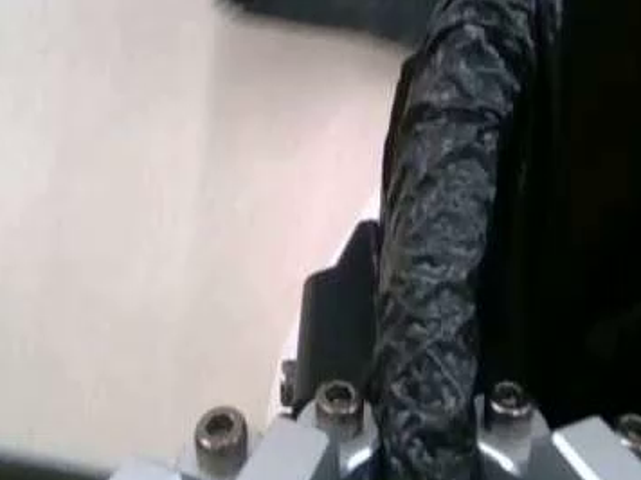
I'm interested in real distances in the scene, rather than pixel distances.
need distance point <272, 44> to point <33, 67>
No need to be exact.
Measured in 3D, the distance from point <272, 44> to point <33, 67> is 165 millimeters.
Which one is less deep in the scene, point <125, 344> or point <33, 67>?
Checking point <125, 344> against point <33, 67>, the one with less depth is point <33, 67>.
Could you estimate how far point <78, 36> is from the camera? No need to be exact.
Point <78, 36> sits 402 millimeters from the camera.
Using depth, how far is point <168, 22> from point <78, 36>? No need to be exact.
The distance from point <168, 22> to point <78, 36> is 61 millimeters.
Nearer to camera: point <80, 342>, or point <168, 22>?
Weighing point <80, 342> against point <168, 22> for camera distance, the nearer is point <168, 22>.
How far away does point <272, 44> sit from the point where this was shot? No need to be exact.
Point <272, 44> appears at a camera distance of 419 millimeters.
